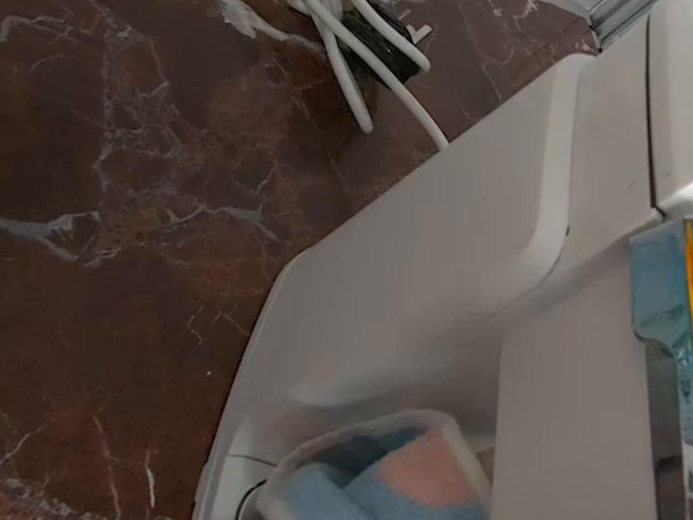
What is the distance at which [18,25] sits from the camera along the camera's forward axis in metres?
0.32

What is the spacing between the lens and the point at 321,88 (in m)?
0.40

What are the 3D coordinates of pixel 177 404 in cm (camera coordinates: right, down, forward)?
(-6.5, 5.7, 29.1)

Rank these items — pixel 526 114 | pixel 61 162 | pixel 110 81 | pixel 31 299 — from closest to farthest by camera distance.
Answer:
1. pixel 526 114
2. pixel 31 299
3. pixel 61 162
4. pixel 110 81

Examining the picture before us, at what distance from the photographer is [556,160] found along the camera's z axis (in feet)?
0.57

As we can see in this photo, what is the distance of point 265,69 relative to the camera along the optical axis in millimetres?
385

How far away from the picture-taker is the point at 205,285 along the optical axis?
31.7 centimetres

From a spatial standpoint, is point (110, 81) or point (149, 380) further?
point (110, 81)

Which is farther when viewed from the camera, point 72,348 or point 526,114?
point 72,348

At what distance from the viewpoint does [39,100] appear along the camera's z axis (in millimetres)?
312

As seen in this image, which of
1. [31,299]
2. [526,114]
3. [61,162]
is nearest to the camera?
[526,114]

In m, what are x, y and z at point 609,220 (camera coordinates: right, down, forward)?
(0.068, -0.010, 0.150)

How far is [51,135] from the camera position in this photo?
1.016 ft

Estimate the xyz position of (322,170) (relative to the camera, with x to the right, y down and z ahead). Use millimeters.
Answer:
(-9, -48, 379)

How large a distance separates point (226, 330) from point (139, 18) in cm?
15.3

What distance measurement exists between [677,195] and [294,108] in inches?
10.96

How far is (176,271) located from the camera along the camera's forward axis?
1.024 feet

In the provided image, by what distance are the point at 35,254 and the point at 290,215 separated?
0.374 feet

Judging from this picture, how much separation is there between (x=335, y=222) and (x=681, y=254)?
256 mm

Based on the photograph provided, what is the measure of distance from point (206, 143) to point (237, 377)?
0.376 feet

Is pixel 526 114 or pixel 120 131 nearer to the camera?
pixel 526 114

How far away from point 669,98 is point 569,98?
3.9 cm

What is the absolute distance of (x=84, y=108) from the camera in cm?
32.1
